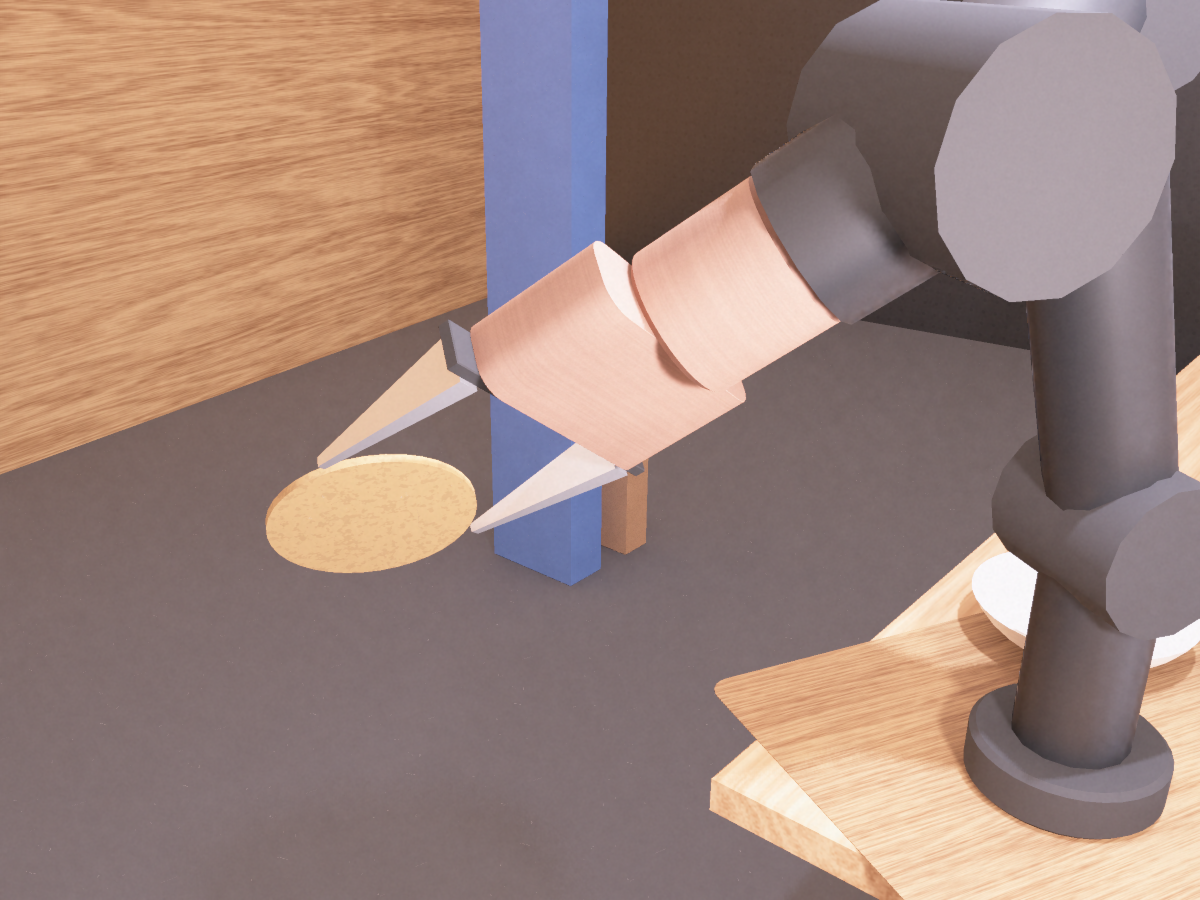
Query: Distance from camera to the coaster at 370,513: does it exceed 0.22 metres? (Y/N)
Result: Y
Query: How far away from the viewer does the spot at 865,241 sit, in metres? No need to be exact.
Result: About 0.4 metres.
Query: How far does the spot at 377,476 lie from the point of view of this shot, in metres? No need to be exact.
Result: It's about 0.5 metres away.
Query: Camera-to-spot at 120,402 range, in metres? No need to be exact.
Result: That's 3.2 metres.
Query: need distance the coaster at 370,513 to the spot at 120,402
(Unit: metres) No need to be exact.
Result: approx 2.9 metres
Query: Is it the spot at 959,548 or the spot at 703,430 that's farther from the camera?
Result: Looks like the spot at 703,430.
